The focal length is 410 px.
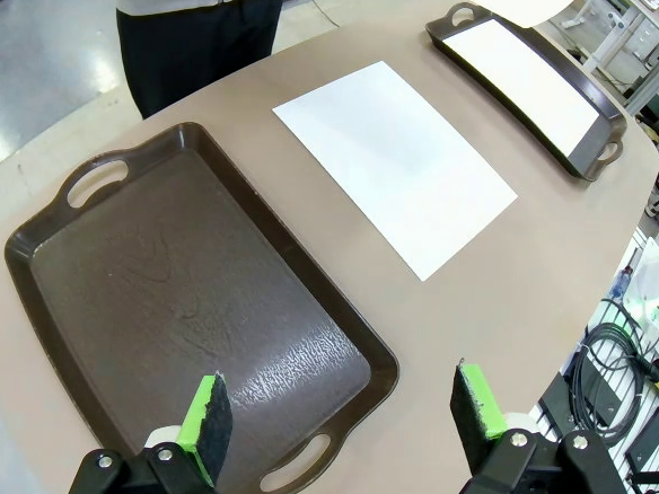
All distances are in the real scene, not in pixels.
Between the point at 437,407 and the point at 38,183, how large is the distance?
1.673 metres

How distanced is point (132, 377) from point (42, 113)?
175.8 centimetres

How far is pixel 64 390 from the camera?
348mm

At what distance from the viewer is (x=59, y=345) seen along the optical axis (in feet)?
1.163

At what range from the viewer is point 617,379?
24.16 inches

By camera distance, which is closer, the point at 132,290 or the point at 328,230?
the point at 132,290

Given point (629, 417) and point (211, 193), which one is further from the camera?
point (629, 417)

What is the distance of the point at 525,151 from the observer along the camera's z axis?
1.912ft

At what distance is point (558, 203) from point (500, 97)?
19.9 cm

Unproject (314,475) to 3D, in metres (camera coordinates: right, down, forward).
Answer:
(-0.014, 0.210, 0.333)

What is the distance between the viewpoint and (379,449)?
1.262ft

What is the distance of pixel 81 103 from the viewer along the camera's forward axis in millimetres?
1535

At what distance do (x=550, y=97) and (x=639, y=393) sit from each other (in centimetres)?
60.9

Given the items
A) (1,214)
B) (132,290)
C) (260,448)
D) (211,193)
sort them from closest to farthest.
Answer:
(260,448), (132,290), (211,193), (1,214)

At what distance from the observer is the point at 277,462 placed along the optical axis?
360 mm

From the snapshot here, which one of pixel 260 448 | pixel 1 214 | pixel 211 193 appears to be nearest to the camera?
pixel 260 448

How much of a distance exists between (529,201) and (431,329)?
0.853 feet

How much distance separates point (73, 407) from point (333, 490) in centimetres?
28.3

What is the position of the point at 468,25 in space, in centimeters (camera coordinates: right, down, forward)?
(27.2, -43.4, 68.3)

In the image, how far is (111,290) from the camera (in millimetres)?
394

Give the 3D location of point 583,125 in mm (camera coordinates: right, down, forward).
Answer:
(478, -229, 638)

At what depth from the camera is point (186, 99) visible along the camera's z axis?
0.509 meters

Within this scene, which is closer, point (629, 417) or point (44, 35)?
point (629, 417)
